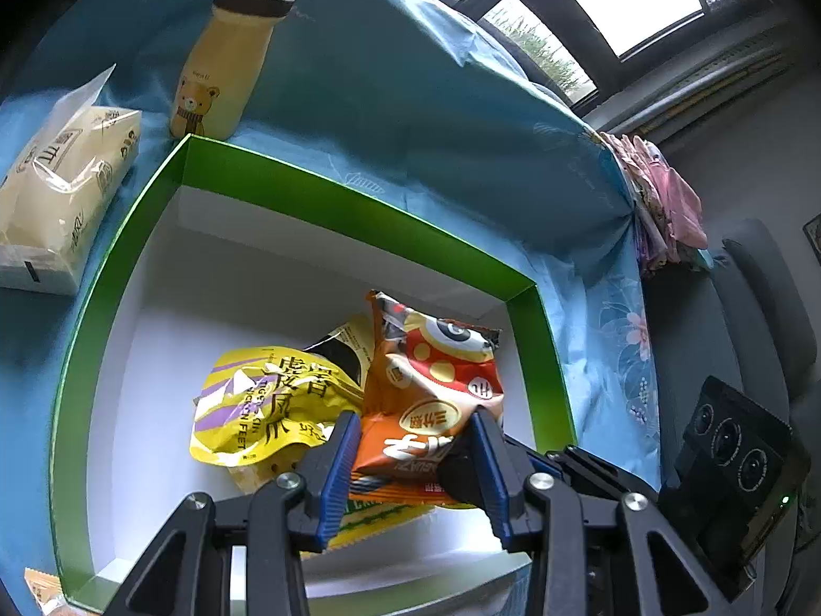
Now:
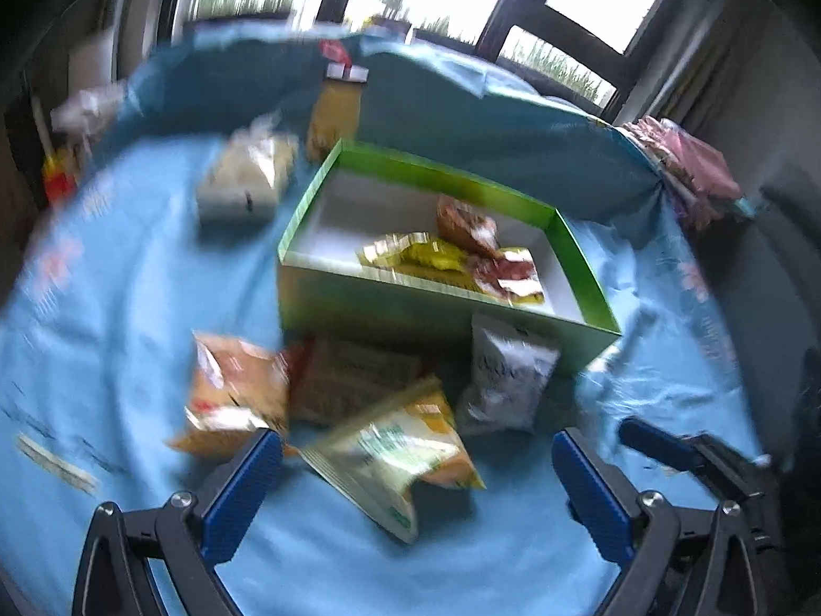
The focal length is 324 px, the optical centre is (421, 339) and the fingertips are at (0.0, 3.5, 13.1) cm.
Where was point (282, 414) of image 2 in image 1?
out of view
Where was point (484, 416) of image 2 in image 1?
out of view
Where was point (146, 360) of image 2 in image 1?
out of view
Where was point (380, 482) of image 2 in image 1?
out of view
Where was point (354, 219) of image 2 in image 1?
[205, 288]
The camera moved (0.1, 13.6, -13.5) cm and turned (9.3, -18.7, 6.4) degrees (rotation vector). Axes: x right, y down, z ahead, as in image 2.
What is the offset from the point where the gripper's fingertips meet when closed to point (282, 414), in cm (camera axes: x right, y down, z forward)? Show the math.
Same point in image 1: out of view, so can't triangulate
Estimated depth ≈ 16.7 cm
Right of the camera ≈ -7.8 cm
Down from the camera ≈ 4.2 cm
From the fingertips = (right, down, depth) − fingertips = (-7.8, 4.2, 16.7) − (0.0, 3.5, 13.1) = (-7.8, 0.7, 3.6) cm
If I closed now, would that point be between the fingertips? no
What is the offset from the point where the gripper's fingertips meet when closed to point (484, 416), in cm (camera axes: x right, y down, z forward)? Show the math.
Same point in image 1: out of view, so can't triangulate
Estimated depth ≈ 20.3 cm
Right of the camera ≈ 4.1 cm
Down from the camera ≈ 5.0 cm
From the fingertips = (right, down, depth) − fingertips = (4.1, 5.0, 20.3) − (0.0, 3.5, 13.1) = (4.1, 1.5, 7.2) cm
If I closed now, would that point be between the fingertips? no
